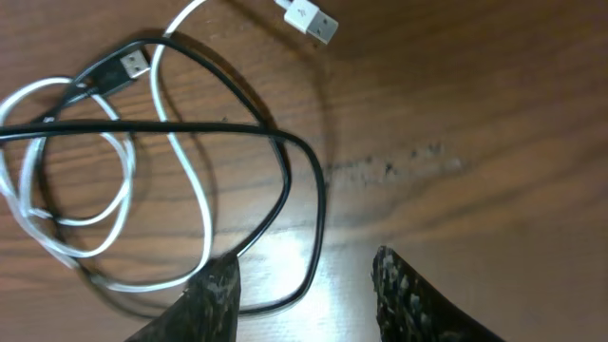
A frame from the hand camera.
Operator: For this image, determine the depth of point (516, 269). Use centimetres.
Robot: 17.9 cm
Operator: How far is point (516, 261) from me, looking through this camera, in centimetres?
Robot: 17.8 cm
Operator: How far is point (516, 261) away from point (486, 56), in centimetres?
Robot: 11.8 cm
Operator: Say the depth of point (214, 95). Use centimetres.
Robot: 17.5 cm
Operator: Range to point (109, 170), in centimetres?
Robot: 19.3 cm
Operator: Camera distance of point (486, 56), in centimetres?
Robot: 15.6 cm
